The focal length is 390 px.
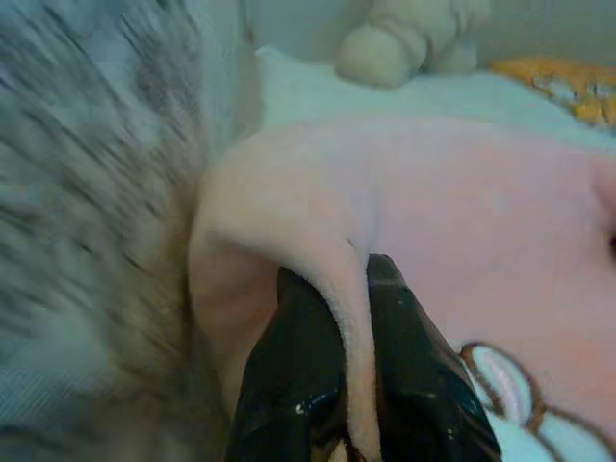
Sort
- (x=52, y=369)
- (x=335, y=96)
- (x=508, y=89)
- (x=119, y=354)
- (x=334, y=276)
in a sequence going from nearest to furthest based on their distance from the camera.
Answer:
(x=334, y=276), (x=52, y=369), (x=119, y=354), (x=335, y=96), (x=508, y=89)

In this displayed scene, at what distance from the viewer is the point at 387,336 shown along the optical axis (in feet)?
0.204

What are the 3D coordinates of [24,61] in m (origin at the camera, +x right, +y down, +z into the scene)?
(-0.069, -0.041, 0.093)

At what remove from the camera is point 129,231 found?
5.24 inches

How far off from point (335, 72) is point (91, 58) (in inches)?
35.35

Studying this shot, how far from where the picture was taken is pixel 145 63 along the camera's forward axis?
6.60 inches

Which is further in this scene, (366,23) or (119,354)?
(366,23)

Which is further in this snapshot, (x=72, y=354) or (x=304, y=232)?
(x=72, y=354)

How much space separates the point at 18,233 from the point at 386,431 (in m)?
0.084

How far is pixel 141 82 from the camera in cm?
16.1

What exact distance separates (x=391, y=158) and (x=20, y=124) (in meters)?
0.103

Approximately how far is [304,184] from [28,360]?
0.235 feet

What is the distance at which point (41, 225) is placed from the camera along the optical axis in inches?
3.60

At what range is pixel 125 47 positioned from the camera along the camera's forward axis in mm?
150

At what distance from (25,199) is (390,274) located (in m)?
0.081

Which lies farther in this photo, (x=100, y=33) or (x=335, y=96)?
(x=335, y=96)

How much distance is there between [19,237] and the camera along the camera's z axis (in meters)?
0.084

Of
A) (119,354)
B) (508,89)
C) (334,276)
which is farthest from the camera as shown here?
(508,89)

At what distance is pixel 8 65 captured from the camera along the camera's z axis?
88 mm

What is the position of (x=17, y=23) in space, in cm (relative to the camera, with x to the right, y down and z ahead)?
(-7.0, -5.0, 9.3)

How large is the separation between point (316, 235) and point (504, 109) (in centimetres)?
99.0

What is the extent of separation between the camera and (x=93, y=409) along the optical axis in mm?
104

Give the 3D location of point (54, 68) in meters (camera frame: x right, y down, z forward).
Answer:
(-0.069, -0.044, 0.104)
